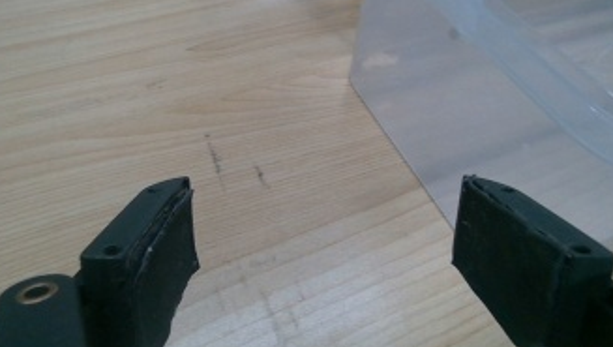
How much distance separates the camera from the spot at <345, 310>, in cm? 18.3 cm from the camera.
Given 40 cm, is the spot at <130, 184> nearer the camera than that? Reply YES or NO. YES
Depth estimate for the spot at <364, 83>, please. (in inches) 10.0 in or so.
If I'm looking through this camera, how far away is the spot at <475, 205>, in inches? Depth: 3.8 in.
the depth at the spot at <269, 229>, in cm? The depth is 20.4 cm.
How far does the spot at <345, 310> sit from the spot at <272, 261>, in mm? Roughly 41 mm in a straight line.
